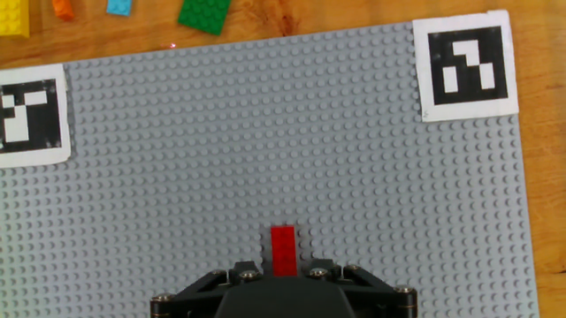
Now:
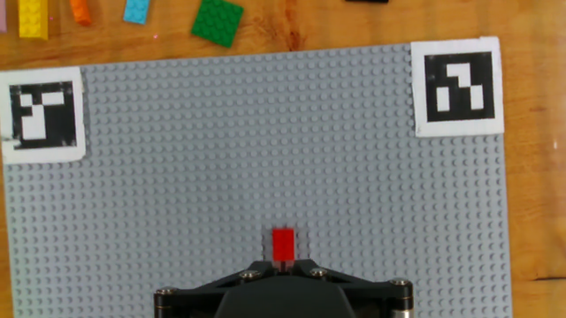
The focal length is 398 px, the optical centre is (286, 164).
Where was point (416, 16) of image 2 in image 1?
out of view
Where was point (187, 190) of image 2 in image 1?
[178, 189]
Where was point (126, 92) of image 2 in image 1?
[112, 88]
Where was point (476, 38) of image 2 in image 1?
[483, 12]
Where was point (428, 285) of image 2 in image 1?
[443, 282]
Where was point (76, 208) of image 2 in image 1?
[63, 213]
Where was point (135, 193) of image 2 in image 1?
[124, 194]
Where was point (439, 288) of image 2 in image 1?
[455, 285]
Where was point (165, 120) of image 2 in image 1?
[153, 116]
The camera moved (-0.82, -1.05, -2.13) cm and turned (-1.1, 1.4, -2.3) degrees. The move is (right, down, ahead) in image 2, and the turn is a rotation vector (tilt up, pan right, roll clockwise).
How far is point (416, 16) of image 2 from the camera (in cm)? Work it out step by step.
Same point in image 1: out of view, so can't triangulate
Depth by eye ≈ 30.2 cm
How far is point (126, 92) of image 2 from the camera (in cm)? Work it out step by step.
Same point in image 1: (112, 88)
Lens distortion: small
Corrected for the turn = (112, 88) rotated by (1.1, -1.4, 2.3) degrees = (103, 72)
Shift in x = 103 − 126 = -23 px
Pixels from centre = 103 − 286 = -183 px
Depth = (focal length × move right − pixels from centre × move ahead) / shift = (398 × (-0.82) − (-183) × (-2.13)) / (-23) = (-326.36 − 389.79) / (-23) = -716.15 / (-23) = 31.1 cm
